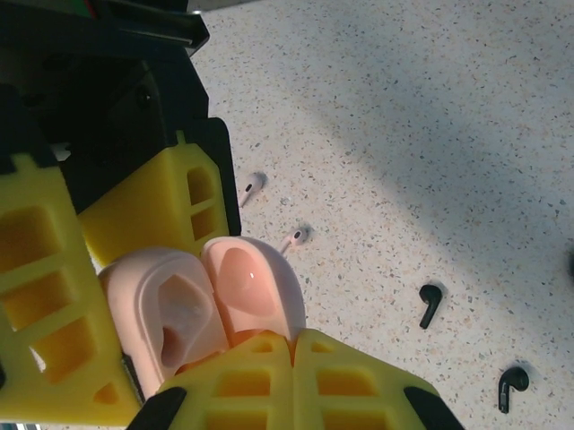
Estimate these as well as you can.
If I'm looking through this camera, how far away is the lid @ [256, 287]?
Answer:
8.6 centimetres
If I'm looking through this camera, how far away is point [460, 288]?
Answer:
26.5 centimetres
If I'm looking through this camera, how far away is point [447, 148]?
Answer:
29.9 centimetres
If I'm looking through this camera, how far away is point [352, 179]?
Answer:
30.6 centimetres
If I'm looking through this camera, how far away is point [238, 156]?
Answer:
33.4 centimetres
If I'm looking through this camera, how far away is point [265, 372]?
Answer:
7.0 centimetres
